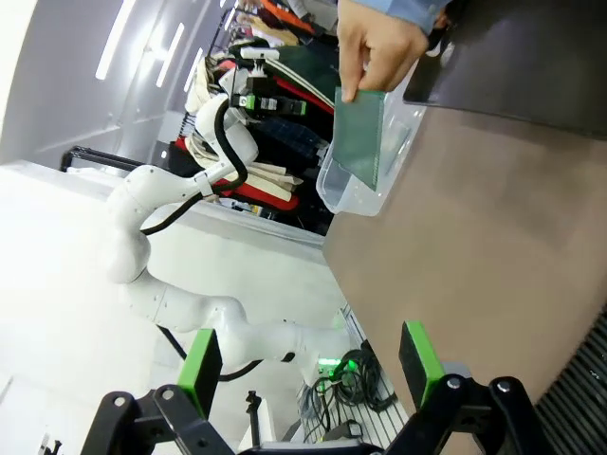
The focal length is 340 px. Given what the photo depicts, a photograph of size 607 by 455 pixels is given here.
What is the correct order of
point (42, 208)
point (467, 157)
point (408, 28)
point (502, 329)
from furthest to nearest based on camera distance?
1. point (42, 208)
2. point (467, 157)
3. point (502, 329)
4. point (408, 28)

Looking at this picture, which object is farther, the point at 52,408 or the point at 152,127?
the point at 152,127

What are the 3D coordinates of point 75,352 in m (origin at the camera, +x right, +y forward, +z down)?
(-1.594, 1.912, 0.821)

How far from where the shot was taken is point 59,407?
6.607ft

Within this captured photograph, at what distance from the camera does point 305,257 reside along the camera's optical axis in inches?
79.92

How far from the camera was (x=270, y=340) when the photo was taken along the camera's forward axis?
0.866 meters

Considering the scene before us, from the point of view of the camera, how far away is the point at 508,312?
34.5 cm

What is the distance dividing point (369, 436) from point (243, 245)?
135.1cm

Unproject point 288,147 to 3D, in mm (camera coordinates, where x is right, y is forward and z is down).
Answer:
(-87, 1870, -485)

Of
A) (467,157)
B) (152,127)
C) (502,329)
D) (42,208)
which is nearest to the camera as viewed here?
(502,329)

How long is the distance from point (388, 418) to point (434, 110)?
66.3cm

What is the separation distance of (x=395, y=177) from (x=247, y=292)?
1.453 metres

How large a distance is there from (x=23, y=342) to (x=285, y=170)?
2.273 m

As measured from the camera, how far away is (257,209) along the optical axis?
262.0 centimetres

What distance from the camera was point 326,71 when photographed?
5.364ft

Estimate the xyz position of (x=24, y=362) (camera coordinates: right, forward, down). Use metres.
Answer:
(-2.150, 1.854, 0.985)

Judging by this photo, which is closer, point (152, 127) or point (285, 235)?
point (285, 235)

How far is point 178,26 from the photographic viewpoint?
4.294m

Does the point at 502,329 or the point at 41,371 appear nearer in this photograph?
the point at 502,329

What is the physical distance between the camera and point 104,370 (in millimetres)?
2006

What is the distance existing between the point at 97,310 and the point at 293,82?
179.0 cm

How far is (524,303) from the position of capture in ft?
1.074

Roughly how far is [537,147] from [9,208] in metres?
2.404
